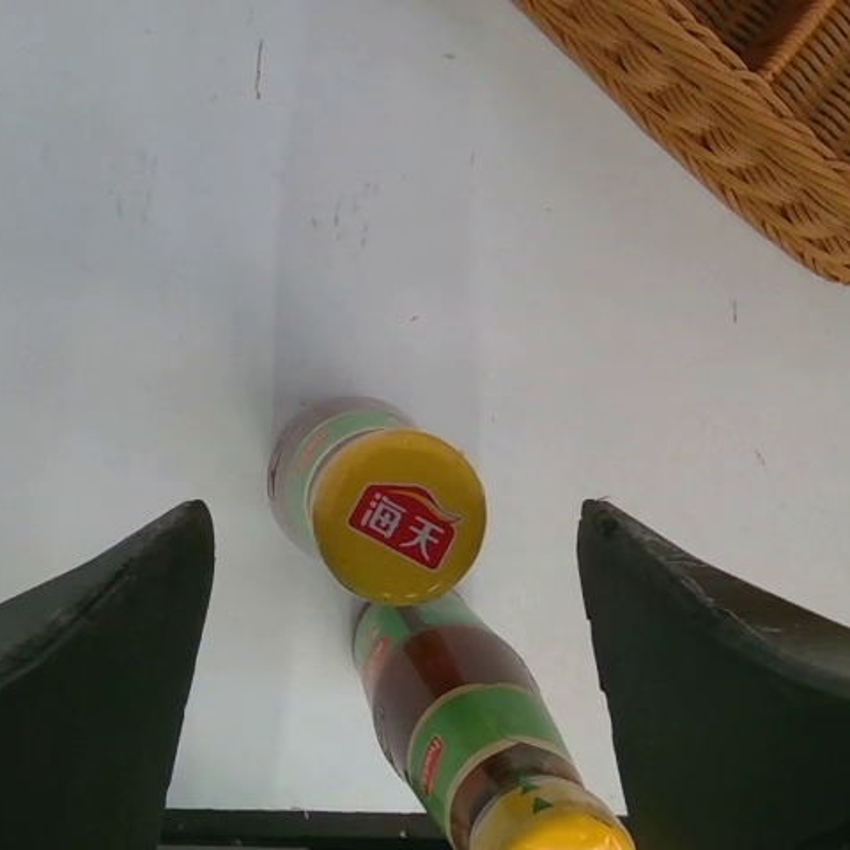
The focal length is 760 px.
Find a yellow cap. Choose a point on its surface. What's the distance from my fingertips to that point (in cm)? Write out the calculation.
Where the fingertips would meet: at (394, 519), depth ~ 14.9 cm
Yellow cap: at (401, 503), depth ~ 13.9 cm
Ahead = object depth - fingertip depth = 13.9 - 14.9 = -1.0 cm
Right of the fingertips ~ 0.1 cm
Down from the fingertips ~ -0.4 cm
Straight-line distance = sqrt(ahead**2 + right**2 + down**2) = sqrt((-1.0)**2 + 0.1**2 + (-0.4)**2) = 1.1 cm
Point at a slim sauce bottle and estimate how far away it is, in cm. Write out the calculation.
Location: (463, 725)
Edges: (407, 782), (540, 701)
Size in the image = sqrt((540 - 407)**2 + (782 - 701)**2) = 156 px
Actual size ~ 4.1 cm
Distance from the camera = focal length * actual size / size in the image = 760 * 4.1 / 156 = 20.0 cm
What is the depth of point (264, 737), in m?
0.324
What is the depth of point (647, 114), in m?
0.340
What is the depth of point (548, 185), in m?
0.343
